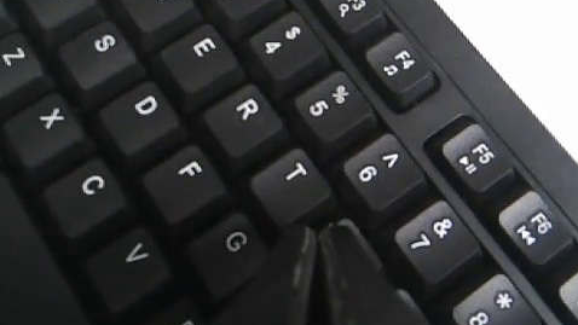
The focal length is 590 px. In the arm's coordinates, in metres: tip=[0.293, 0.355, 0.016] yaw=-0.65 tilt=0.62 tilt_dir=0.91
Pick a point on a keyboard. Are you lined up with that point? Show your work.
Keyboard: pixel (184, 62)
Where the gripper would land, going straight down: (315, 299)
Offset right in the image ≈ -0.031 m
Offset up in the image ≈ 0.053 m
Image right, in the arm's axes = (cos(yaw), sin(yaw)) = (cos(-0.65), sin(-0.65)) = (0.796, -0.605)
Image up, in the arm's axes = (-sin(yaw), cos(yaw)) = (0.605, 0.796)
Move = offset right × image right + offset up × image up = -0.031 × (0.796, -0.605) + 0.053 × (0.605, 0.796) = (0.007, 0.061) m
Goal = tip + move = (0.293, 0.355) + (0.007, 0.061) = (0.300, 0.416) m
Length of the move = √(0.007² + 0.061²) = 0.061 m
Lined up (within 0.02 m)? 0.061 ≥ 0.02, so no
